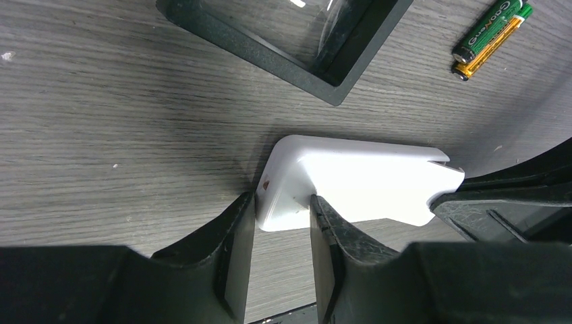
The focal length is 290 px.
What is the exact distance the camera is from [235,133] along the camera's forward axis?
0.125 meters

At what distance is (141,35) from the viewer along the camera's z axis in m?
0.088

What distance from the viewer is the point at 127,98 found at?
0.098m

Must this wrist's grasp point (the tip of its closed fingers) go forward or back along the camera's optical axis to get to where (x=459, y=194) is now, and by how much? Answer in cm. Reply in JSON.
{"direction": "forward", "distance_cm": 4.6}

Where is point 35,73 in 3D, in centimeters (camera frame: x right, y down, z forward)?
(-7.2, -2.5, 8.3)

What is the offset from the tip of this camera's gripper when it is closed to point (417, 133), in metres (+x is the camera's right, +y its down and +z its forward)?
(0.088, -0.037, 0.037)

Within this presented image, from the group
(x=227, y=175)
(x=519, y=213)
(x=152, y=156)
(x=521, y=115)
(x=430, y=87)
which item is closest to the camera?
(x=152, y=156)

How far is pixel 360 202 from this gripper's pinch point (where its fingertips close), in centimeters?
5.3

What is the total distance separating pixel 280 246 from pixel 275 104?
110mm

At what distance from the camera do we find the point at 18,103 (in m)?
0.085

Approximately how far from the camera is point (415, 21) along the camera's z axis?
5.10 inches

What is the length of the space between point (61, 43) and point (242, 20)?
53 millimetres

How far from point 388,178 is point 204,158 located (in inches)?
4.11

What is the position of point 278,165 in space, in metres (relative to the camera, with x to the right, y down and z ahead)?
(-0.004, 0.001, 0.132)

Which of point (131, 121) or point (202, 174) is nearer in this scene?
point (131, 121)

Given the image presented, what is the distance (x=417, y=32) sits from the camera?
13.4cm

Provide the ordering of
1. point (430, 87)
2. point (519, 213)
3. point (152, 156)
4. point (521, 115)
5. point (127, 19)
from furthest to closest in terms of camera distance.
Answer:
point (521, 115) → point (519, 213) → point (430, 87) → point (152, 156) → point (127, 19)

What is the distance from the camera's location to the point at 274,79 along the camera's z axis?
0.117 meters

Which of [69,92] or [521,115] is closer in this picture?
[69,92]

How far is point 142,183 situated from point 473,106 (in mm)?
205

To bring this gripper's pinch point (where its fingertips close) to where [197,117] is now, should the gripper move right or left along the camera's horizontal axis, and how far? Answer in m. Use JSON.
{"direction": "left", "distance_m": 0.031}

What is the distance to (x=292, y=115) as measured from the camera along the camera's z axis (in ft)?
0.435

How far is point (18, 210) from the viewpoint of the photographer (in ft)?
0.345

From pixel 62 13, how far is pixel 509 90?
0.819 feet

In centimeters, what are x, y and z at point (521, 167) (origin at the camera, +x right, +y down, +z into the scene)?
(16.9, 0.4, 20.8)

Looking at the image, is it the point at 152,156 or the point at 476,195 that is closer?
the point at 152,156

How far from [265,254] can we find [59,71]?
0.500 ft
